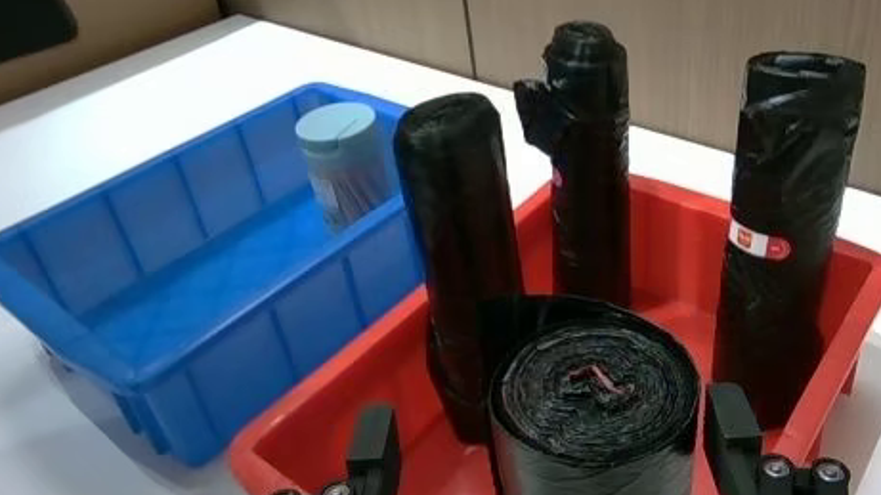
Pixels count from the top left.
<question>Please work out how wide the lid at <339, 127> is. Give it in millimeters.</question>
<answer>49 millimeters.</answer>
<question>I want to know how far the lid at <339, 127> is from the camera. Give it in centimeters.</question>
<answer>44.9 centimeters.</answer>
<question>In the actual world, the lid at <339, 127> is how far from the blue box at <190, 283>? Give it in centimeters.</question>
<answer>13.8 centimeters.</answer>
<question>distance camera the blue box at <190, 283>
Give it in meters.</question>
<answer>0.465 meters.</answer>
